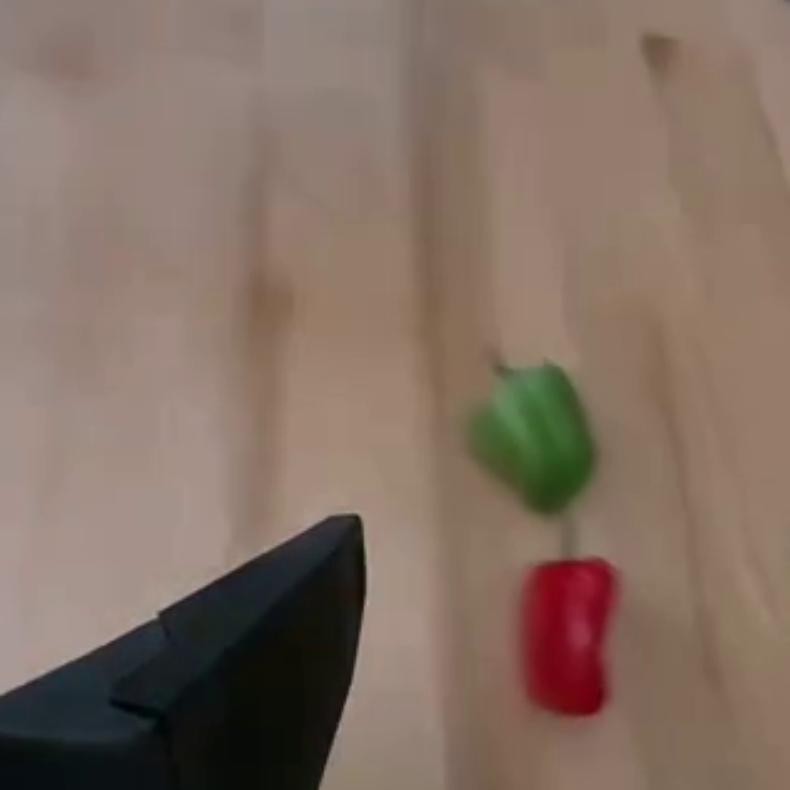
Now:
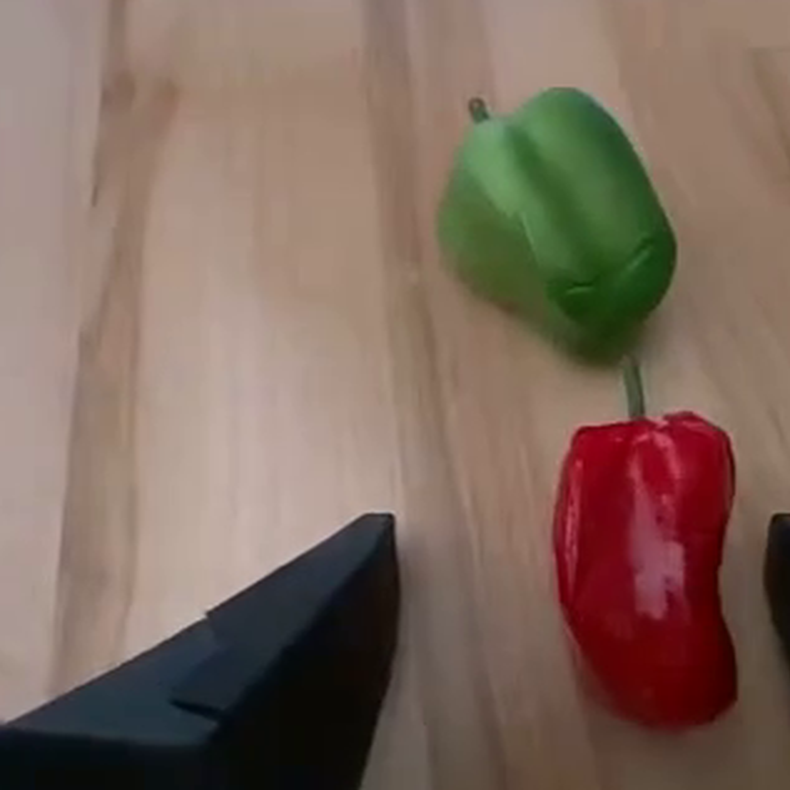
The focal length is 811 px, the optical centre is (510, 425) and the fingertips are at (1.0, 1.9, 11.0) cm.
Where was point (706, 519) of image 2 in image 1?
[601, 613]
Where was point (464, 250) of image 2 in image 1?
[480, 445]
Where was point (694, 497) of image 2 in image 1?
[596, 602]
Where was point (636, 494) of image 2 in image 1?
[564, 596]
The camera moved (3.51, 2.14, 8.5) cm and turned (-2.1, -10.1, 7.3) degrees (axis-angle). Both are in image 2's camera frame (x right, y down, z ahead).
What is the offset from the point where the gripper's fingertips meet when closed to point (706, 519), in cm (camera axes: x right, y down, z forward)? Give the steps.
Match in image 1: (601, 613)
Lens distortion: small
With the camera's turn undone = (601, 613) rotated by (2.1, 10.1, -7.3) degrees = (771, 566)
Disparity in x = 771 - 706 = 65 px
Pixels from centre = 771 - 510 = 261 px
Depth = (focal length · move right - pixels from centre · move ahead) / disparity = (811 · 3.51 - 261 · 8.5) / 65 = (2846.61 - 2218.5) / 65 = 628.11 / 65 = 9.7 cm
Right of the camera = (x - centre x) · depth / focal length = (706 - 510) · 9.7 / 811 = 2.3 cm
Down from the camera = (y - centre y) · depth / focal length = (519 - 425) · 9.7 / 811 = 1.1 cm
Offset = (right, down, depth) - fingertips = (2.3, 1.1, 9.7) - (1.0, 1.9, 11.0) = (1.3, -0.8, -1.3) cm
Would the fingertips close on that exact spot? maybe
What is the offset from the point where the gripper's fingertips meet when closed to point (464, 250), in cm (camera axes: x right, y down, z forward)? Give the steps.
Match in image 1: (480, 445)
Lens distortion: small
With the camera's turn undone = (480, 445) rotated by (2.1, 10.1, -7.3) degrees = (624, 410)
Disparity in x = 624 - 464 = 160 px
Pixels from centre = 624 - 510 = 114 px
Depth = (focal length · move right - pixels from centre · move ahead) / disparity = (811 · 3.51 - 114 · 8.5) / 160 = (2846.61 - 969) / 160 = 1877.61 / 160 = 11.7 cm
Right of the camera = (x - centre x) · depth / focal length = (464 - 510) · 11.7 / 811 = -0.7 cm
Down from the camera = (y - centre y) · depth / focal length = (250 - 425) · 11.7 / 811 = -2.5 cm
Offset = (right, down, depth) - fingertips = (-0.7, -2.5, 11.7) - (1.0, 1.9, 11.0) = (-1.7, -4.4, 0.7) cm
Would the fingertips close on that exact spot? no
